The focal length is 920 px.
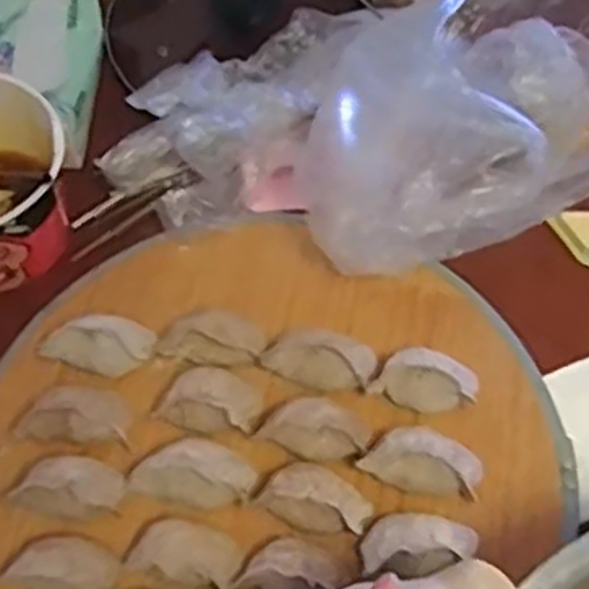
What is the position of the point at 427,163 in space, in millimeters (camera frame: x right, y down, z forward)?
(88, -87, 604)

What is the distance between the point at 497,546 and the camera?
608 mm

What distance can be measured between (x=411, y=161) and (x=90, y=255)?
0.261 metres

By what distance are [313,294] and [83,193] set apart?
0.677 feet

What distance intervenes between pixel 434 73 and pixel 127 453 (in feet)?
1.065

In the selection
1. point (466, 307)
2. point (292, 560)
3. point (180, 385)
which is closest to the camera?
point (292, 560)

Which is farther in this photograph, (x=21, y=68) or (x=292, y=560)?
(x=21, y=68)

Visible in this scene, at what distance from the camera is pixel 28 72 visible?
0.697 meters

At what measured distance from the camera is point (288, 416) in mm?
605

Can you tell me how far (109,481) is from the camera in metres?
0.603

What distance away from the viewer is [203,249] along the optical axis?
2.278 ft

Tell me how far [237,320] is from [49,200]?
157mm

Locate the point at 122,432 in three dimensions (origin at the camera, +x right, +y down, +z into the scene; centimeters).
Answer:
(-11.5, 9.1, 62.3)

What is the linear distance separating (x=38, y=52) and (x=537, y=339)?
1.436ft

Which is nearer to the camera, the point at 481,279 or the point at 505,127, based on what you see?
the point at 505,127

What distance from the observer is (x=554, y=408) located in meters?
0.642

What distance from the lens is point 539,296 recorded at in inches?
27.11

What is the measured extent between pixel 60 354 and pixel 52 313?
0.142ft

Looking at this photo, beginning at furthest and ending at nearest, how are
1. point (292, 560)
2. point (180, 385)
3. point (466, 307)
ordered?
point (466, 307)
point (180, 385)
point (292, 560)

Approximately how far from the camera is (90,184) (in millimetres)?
740

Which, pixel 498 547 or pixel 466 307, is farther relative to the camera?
pixel 466 307

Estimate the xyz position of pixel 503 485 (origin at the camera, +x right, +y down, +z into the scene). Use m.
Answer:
(0.138, 0.126, 0.619)

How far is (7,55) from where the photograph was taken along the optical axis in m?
0.700
